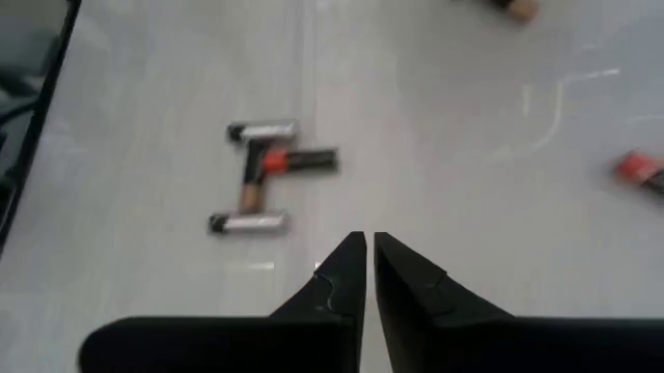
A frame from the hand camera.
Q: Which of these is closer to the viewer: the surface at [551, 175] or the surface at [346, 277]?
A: the surface at [346, 277]
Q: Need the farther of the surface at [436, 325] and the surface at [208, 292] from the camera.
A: the surface at [208, 292]
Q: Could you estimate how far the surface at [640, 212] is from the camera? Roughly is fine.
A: 191 mm
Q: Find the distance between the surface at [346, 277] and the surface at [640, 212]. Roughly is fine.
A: 208 mm
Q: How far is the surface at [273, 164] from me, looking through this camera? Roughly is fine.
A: 224 mm
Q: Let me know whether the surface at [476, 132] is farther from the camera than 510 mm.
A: no
